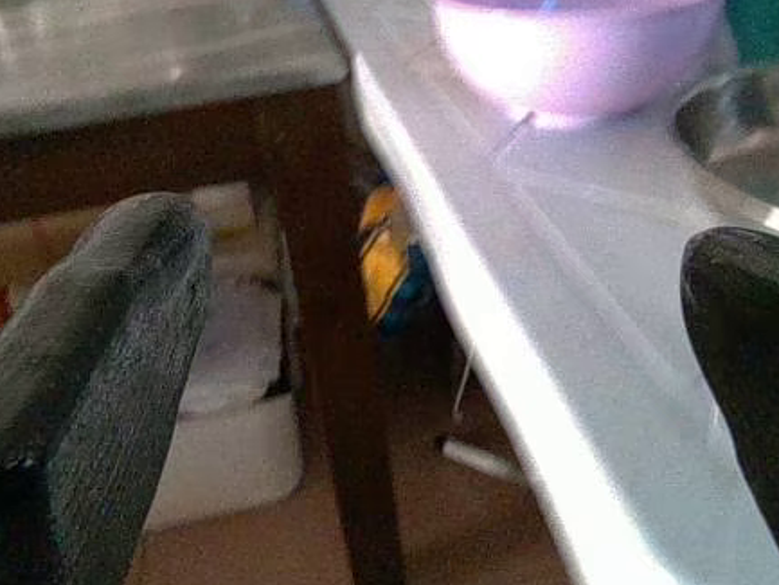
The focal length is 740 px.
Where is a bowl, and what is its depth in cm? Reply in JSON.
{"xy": [583, 29], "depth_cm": 30.5}
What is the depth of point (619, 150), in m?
0.325
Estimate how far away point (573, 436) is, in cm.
19.4
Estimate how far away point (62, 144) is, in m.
0.500
